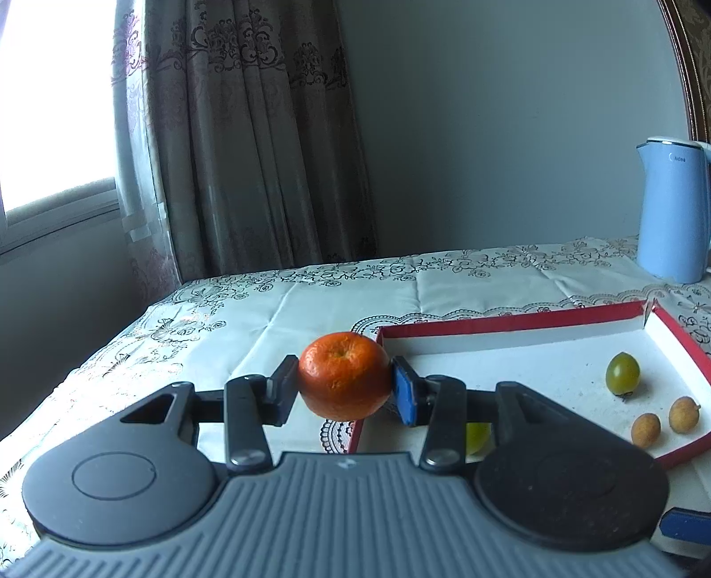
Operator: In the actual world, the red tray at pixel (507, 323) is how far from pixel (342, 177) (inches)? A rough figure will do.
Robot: They're about 41 in apart.
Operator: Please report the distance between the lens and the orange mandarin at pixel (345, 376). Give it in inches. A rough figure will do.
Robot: Depth: 5 in.
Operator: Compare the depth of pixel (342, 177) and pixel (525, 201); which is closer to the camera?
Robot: Should be pixel (525, 201).
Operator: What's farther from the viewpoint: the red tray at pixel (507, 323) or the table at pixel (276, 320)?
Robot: The table is farther.
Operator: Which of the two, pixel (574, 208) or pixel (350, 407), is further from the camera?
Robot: It's pixel (574, 208).
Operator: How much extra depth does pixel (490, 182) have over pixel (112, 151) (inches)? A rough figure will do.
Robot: It's 17 in deeper.
